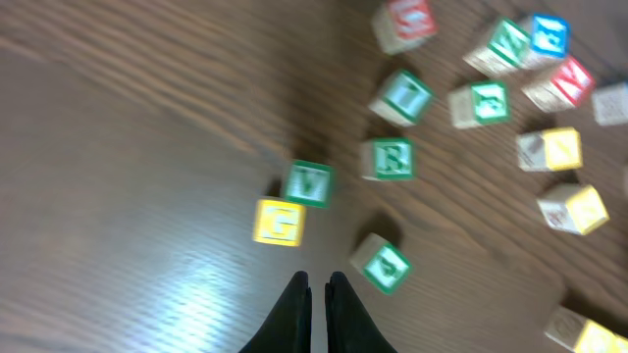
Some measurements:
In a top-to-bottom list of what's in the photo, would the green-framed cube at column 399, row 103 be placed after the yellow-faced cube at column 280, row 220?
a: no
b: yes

a

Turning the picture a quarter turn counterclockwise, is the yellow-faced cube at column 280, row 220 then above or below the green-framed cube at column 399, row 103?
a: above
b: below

b

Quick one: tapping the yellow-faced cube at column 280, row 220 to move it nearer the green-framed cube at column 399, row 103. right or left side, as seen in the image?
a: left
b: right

a

